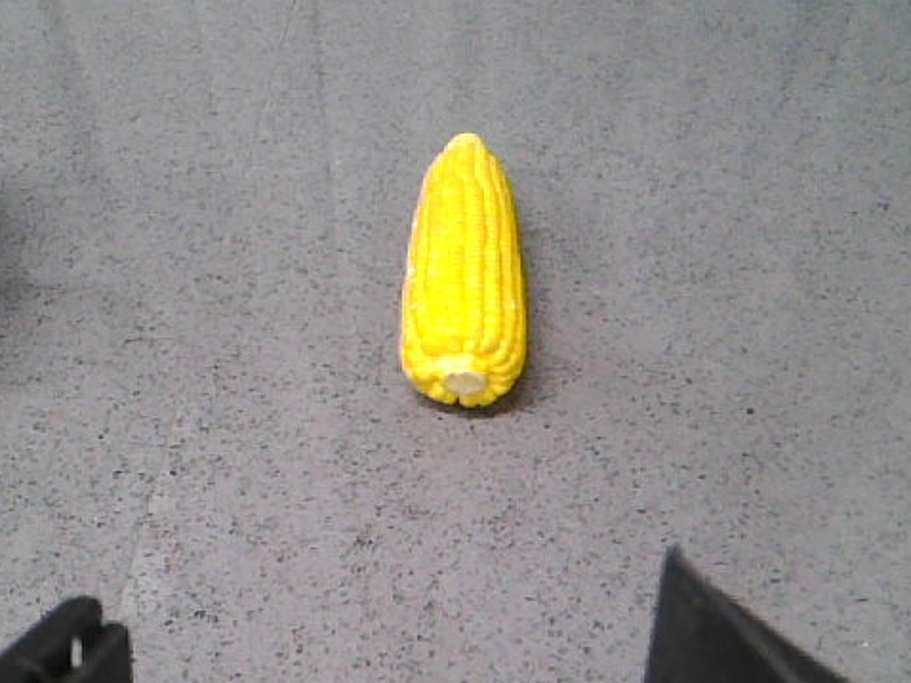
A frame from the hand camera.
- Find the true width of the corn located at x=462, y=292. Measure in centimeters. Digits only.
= 4.8
